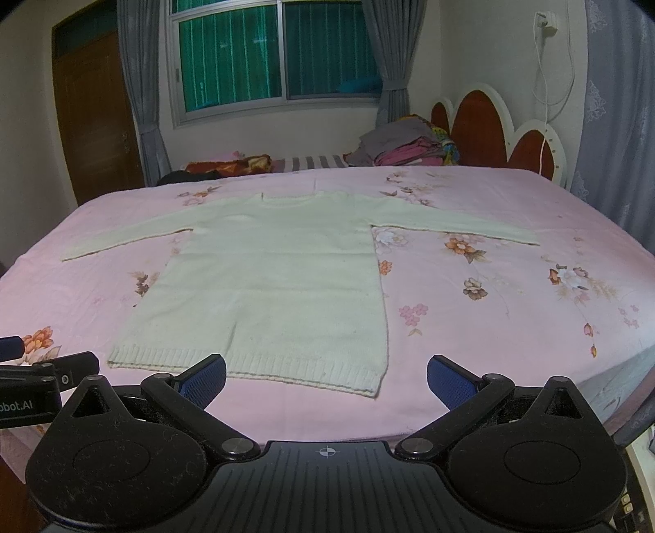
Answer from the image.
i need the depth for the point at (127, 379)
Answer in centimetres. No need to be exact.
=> 29 centimetres
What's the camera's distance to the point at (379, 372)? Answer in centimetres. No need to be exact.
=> 31 centimetres
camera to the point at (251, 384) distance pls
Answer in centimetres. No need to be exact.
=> 30 centimetres
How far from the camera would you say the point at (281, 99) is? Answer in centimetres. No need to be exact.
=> 191 centimetres
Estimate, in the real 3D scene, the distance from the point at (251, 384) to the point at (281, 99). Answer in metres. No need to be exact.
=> 2.19 metres
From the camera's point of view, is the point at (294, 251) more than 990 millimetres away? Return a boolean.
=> false
